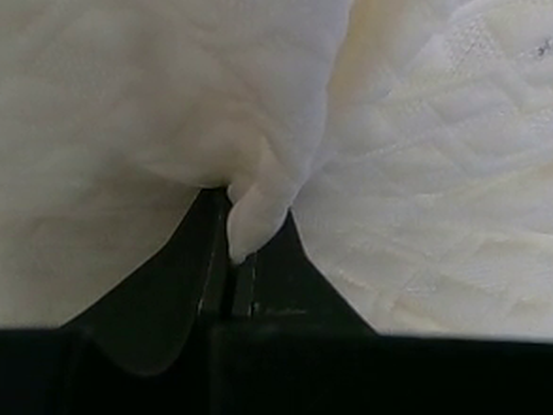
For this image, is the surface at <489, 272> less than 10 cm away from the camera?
Nope
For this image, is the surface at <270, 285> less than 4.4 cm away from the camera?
Nope
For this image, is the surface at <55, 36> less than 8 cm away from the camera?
Nope
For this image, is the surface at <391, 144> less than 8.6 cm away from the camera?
Nope
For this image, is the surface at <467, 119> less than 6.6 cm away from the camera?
Nope
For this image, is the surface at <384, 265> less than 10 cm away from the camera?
Nope
